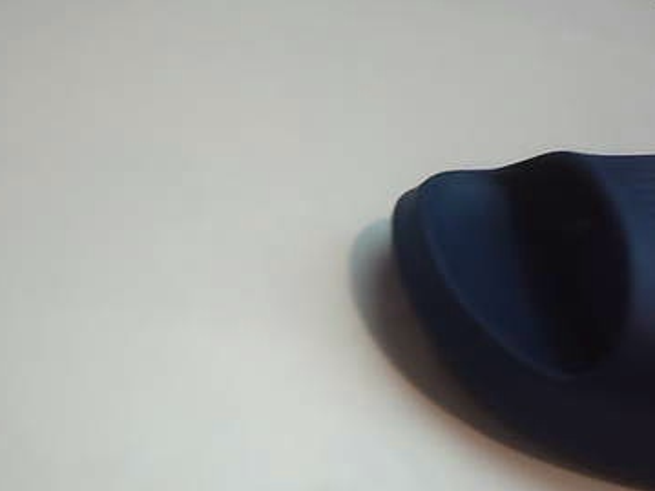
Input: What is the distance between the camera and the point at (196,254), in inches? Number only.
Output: 11
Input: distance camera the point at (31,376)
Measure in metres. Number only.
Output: 0.22
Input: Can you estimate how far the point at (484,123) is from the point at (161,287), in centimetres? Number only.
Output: 19
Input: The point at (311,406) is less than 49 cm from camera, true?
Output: yes
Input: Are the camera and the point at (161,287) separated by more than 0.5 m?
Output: no
